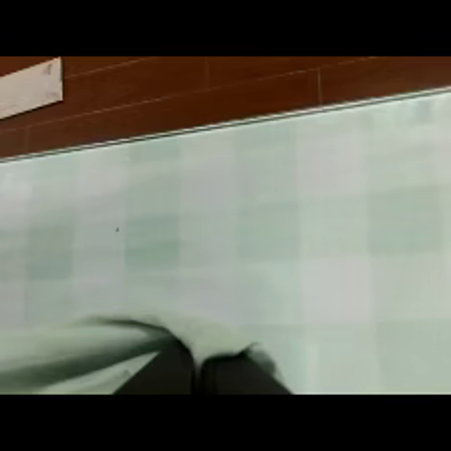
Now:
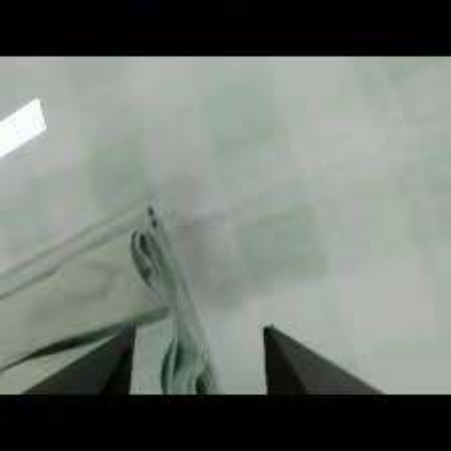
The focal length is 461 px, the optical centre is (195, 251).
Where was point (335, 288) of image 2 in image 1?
out of view
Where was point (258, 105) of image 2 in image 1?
[426, 359]
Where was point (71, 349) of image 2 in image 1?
out of view
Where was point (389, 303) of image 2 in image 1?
out of view
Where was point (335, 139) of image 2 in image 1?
out of view
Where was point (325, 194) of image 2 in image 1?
out of view
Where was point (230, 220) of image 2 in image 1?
out of view
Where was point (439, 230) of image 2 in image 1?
out of view
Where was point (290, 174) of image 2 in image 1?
out of view
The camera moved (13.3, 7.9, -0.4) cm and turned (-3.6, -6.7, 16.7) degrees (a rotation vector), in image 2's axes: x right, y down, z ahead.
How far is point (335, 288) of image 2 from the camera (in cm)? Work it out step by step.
Match in image 1: out of view, so can't triangulate
Depth ≈ 22.5 cm
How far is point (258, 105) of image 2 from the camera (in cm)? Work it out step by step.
Match in image 1: (426, 359)
Lens distortion: small
Corrected for the turn = (426, 359) rotated by (3.6, 6.7, -16.7) degrees = (514, 253)
Disparity in x = 514 − 258 = 256 px
Pixels from centre = 514 − 195 = 319 px
Depth = (focal length × move right − pixels from centre × move ahead) / disparity = (461 × 13.3 − 319 × (-0.4)) / 256 = (6131.3 − (-127.6)) / 256 = 6258.9 / 256 = 24.4 cm
